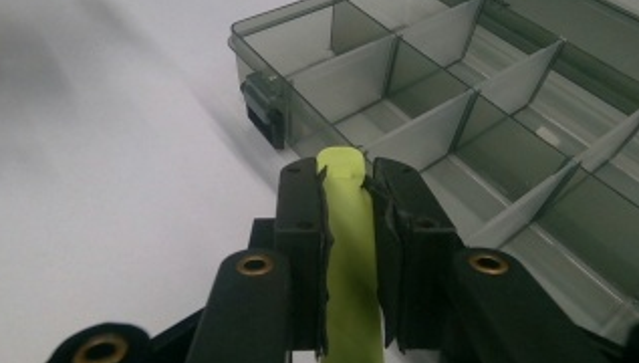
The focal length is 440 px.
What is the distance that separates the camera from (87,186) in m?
0.20

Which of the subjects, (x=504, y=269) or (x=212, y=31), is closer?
(x=504, y=269)

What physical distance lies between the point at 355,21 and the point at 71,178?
0.16 meters

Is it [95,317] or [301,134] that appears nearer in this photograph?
[95,317]

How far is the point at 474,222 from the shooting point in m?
0.19

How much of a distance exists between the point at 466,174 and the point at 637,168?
3.28 inches

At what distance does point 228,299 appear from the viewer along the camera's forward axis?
6.3cm

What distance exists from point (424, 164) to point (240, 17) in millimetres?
163

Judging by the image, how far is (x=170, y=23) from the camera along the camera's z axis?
27.8 centimetres

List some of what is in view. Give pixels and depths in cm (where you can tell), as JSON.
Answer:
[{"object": "organizer box", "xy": [527, 115]}, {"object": "green stick", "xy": [349, 267], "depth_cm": 9.2}]

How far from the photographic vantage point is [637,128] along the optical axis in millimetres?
198

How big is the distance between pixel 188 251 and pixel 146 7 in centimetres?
19.3

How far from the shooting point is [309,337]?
0.260 ft

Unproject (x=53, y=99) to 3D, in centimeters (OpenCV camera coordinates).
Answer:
(-14.4, -4.4, 23.0)

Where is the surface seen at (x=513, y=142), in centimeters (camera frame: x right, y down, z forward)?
(8.0, -1.6, 18.2)

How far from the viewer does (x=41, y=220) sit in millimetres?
185

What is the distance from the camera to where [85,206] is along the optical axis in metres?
0.19

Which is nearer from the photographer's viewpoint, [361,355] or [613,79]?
[361,355]
